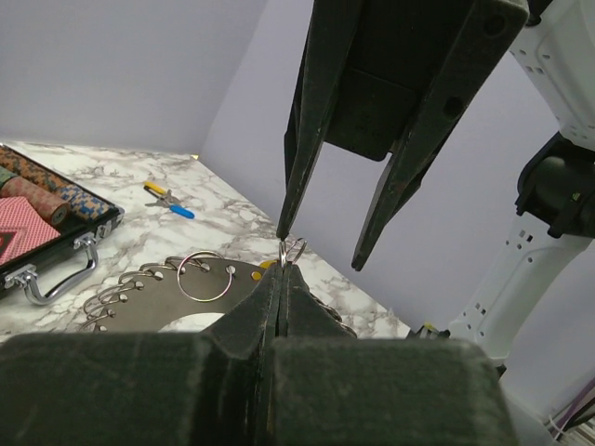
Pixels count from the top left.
0.86 meters: is pixel x=560, y=299 farther than that from the camera? (yes/no)
No

Tell me the distance from the viewpoint to pixel x=208, y=73. In meters, please. No need to be exact. Reply in plain English.
About 0.88 meters.

Is pixel x=556, y=258 further back in the scene than pixel x=431, y=140? (yes/no)
Yes

Is pixel x=191, y=100 nearer than 0.7 meters to the camera or not? (yes/no)
No

Distance of pixel x=234, y=96 from the lens (meters)? No need to be exact. Reply in plain English.
Around 0.96 meters.

How far into the scene is pixel x=526, y=230, counting from the camera (meters)? No need to be exact. Reply in plain English.
Close to 0.39 meters.

